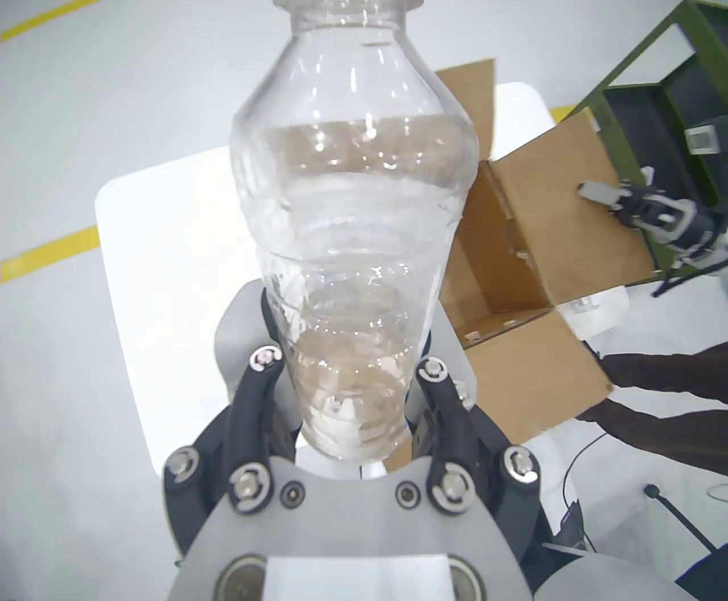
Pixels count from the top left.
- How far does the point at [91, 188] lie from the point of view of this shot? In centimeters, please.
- 108.6 cm, roughly.
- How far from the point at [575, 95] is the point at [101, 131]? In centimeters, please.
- That's roughly 237.6 cm.
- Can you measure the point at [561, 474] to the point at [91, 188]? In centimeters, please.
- Best guess: 203.7 cm.
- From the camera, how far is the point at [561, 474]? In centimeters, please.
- I'd estimate 77.0 cm.
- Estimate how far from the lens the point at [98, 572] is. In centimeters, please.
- It's 92.6 cm away.
